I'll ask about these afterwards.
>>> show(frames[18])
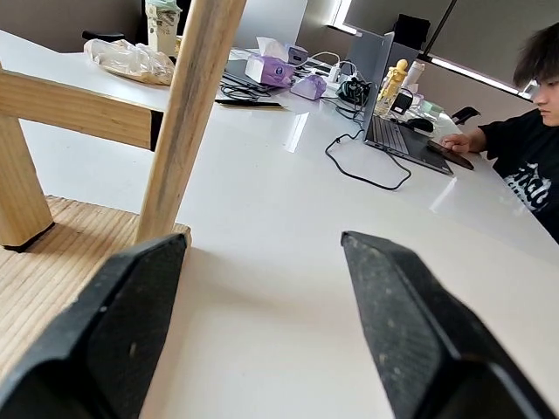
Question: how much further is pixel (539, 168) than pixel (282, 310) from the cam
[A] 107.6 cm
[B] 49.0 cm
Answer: B

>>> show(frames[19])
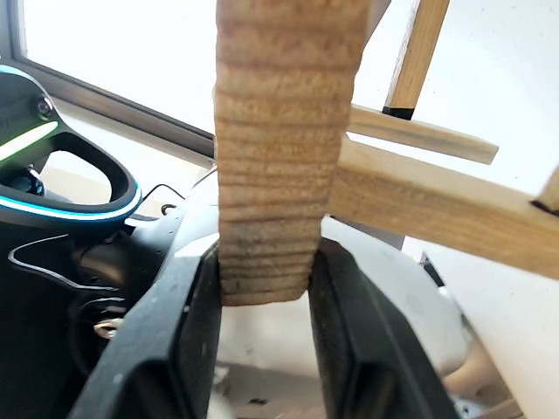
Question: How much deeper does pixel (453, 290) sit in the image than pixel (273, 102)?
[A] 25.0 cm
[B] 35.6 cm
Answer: A

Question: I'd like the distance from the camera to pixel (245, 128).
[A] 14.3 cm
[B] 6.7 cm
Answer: B

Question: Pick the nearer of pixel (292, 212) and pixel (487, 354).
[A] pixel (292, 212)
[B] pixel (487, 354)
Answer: A

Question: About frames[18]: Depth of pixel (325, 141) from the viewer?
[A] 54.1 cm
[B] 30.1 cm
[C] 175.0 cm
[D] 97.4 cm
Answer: A

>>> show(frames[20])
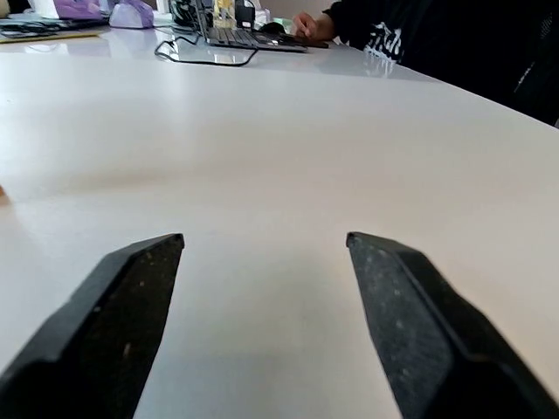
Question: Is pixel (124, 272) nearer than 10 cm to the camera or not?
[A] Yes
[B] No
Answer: A

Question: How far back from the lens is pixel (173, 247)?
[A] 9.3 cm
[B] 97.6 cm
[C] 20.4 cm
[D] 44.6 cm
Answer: A

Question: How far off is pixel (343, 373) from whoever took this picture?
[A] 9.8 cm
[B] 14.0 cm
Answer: A

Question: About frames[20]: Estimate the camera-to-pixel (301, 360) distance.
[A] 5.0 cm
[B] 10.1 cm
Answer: B

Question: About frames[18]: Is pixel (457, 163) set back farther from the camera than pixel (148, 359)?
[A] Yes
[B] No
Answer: A

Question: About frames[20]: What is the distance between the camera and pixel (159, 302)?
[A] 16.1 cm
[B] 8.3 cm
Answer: B

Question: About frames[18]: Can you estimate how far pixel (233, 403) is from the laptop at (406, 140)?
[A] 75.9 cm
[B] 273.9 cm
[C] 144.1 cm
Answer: A

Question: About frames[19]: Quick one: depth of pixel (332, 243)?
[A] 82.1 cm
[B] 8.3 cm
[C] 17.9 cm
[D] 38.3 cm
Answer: B

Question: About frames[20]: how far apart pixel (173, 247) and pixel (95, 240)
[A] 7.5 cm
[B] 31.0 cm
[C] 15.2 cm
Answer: A

